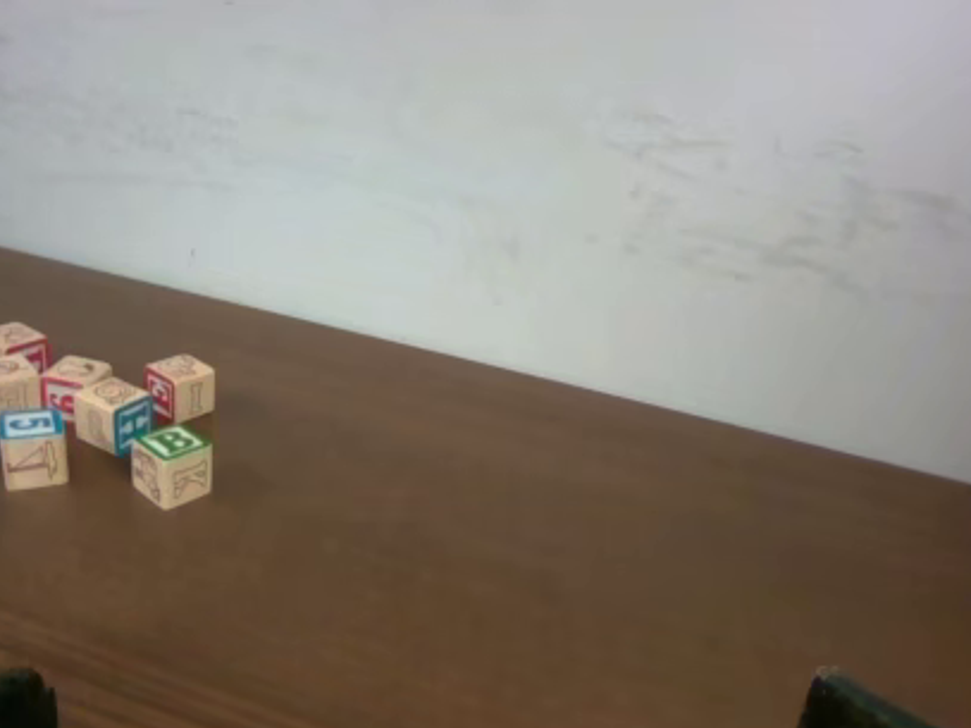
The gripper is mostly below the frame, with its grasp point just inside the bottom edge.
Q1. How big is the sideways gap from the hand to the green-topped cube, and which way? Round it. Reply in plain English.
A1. Relative to the jaws, the side-to-side position of the green-topped cube is 13 centimetres left.

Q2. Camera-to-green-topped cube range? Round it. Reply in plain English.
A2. From the lens, the green-topped cube is about 40 centimetres away.

